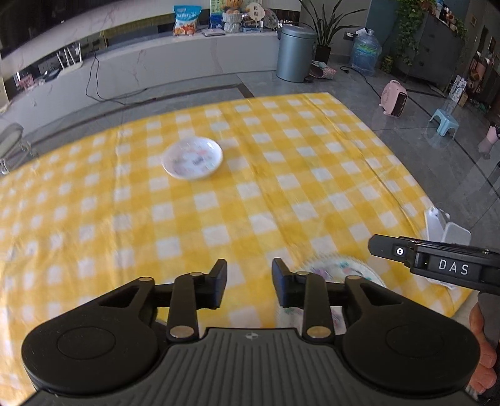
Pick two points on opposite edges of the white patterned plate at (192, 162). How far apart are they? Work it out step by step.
Real size ≈ 10.0 cm
Opposite edges: (161, 164), (222, 152)
Size in pixels = √((222 - 161)² + (164 - 152)²) = 62 px
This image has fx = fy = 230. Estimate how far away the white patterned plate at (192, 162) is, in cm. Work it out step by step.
Distance from the camera = focal length · real size / size in pixels = 230 · 10.0 / 62 = 37.1 cm
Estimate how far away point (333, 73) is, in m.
1.501
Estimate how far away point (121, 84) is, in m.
1.220
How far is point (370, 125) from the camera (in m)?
1.212
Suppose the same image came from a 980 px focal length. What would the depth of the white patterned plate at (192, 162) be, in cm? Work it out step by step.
Distance from the camera = focal length · real size / size in pixels = 980 · 10.0 / 62 = 158.1 cm
